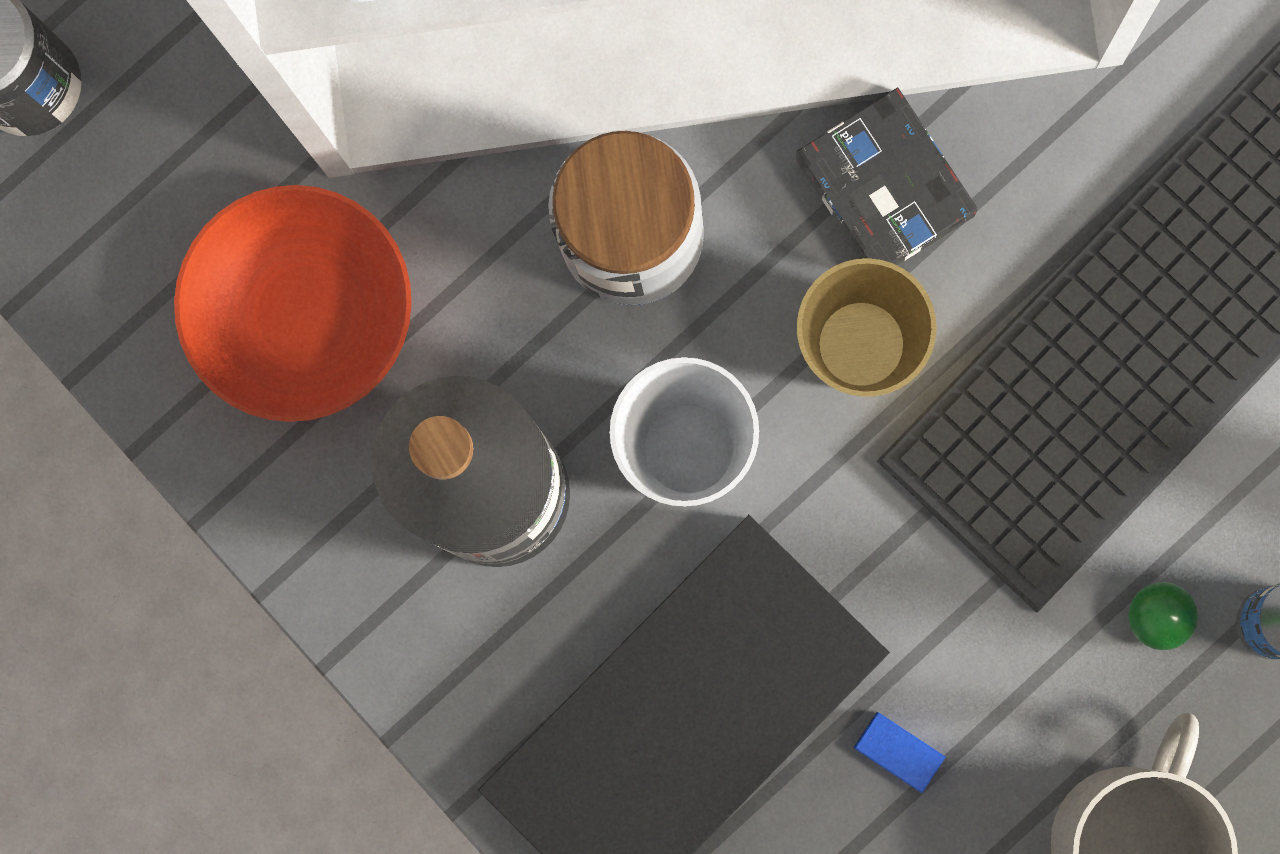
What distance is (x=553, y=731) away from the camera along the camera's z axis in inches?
63.42

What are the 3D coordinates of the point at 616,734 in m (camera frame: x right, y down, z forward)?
(-0.014, 0.179, 1.609)

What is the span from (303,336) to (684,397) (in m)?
0.235

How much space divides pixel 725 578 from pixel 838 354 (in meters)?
0.155

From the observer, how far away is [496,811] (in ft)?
5.390

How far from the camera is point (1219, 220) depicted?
164.4 centimetres

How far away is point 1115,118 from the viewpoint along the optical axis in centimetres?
166.9

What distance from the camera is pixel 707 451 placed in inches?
65.16

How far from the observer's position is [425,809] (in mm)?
2526

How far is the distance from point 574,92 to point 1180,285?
14.96 inches

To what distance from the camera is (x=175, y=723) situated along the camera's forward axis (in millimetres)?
2542

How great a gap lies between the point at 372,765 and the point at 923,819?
39.05 inches

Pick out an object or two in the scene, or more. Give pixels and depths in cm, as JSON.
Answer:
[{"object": "cup", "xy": [866, 327], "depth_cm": 165.9}]

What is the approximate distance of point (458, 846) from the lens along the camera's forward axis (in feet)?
8.272

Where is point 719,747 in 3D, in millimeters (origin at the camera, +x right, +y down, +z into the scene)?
(46, 186, 1606)
